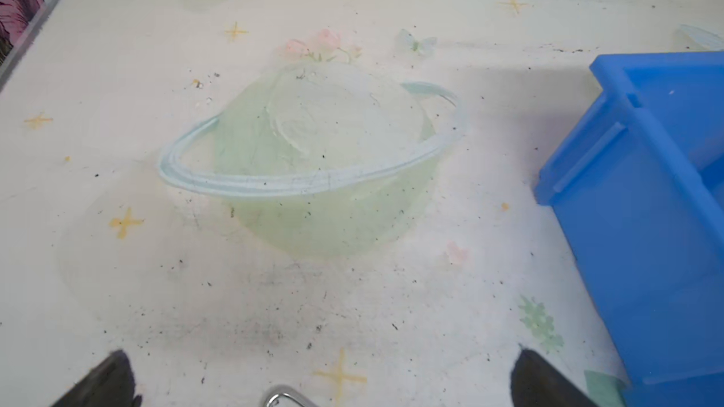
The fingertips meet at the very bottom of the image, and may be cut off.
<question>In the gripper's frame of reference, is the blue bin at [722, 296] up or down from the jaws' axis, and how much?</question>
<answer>Down by 4.9 centimeters</answer>
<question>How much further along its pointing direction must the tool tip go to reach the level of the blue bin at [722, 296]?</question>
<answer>About 7.2 centimeters</answer>
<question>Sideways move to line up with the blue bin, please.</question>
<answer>Right by 18.9 centimeters</answer>
